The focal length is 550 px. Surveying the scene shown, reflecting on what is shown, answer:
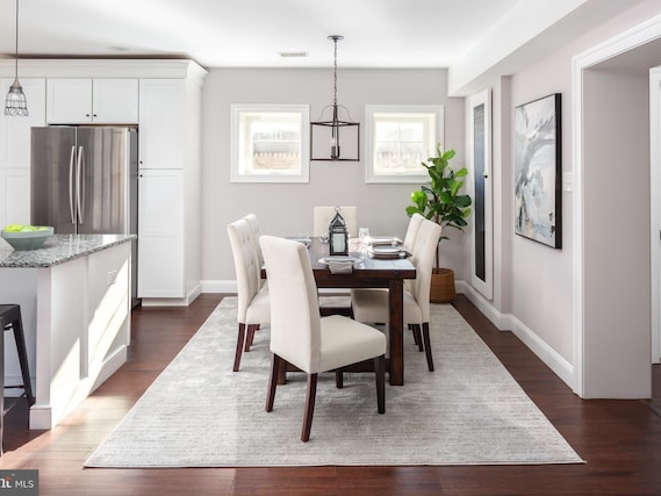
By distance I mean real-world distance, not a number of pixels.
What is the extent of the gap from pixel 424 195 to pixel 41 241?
387cm

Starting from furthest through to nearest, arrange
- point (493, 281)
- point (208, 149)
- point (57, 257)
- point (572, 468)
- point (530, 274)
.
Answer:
point (208, 149) → point (493, 281) → point (530, 274) → point (57, 257) → point (572, 468)

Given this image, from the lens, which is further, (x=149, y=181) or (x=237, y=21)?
(x=149, y=181)

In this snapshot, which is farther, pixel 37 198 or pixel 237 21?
pixel 37 198

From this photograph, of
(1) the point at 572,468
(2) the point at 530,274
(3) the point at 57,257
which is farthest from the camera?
(2) the point at 530,274

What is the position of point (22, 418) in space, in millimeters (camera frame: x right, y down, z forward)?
(-1676, 930, 2983)

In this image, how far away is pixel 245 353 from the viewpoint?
4163 millimetres

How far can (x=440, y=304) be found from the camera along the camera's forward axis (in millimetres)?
5861

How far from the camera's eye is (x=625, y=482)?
233 centimetres

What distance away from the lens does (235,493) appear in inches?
88.8

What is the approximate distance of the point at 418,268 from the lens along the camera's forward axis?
3.84 metres

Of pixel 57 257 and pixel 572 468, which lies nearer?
pixel 572 468

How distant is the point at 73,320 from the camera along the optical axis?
3.13 m

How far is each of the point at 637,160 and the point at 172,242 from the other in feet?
14.2

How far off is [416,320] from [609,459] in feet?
4.89

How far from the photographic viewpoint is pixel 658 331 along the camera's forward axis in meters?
4.03

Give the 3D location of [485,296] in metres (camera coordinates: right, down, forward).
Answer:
(1.55, 0.49, 5.51)

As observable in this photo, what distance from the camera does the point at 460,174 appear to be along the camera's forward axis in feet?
19.3

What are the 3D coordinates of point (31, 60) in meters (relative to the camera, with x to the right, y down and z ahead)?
(-3.04, -1.90, 5.57)

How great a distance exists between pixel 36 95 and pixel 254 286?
351 centimetres

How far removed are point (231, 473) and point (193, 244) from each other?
13.1ft

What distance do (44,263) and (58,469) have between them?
0.99 meters

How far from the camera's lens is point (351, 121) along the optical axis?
6.39 meters
